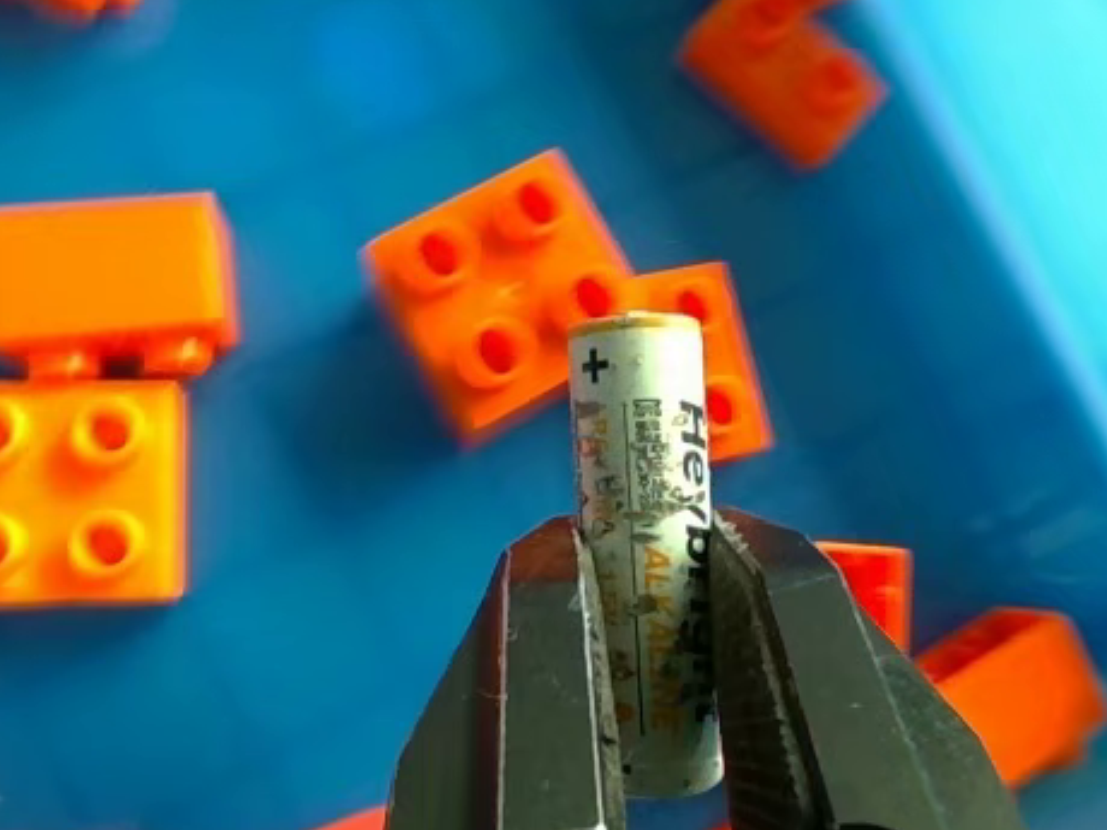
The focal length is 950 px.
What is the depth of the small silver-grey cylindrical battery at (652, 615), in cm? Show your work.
Physical size ~ 4.8 cm
Edge pixels: (633, 314), (664, 794)
Size in pixels = sqrt((664 - 633)**2 + (794 - 314)**2) = 481 px
Distance = focal length * physical size / size in pixels = 950 * 4.8 / 481 = 9.5 cm
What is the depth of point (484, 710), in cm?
6.8
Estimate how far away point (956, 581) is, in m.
0.155
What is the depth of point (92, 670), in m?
0.131
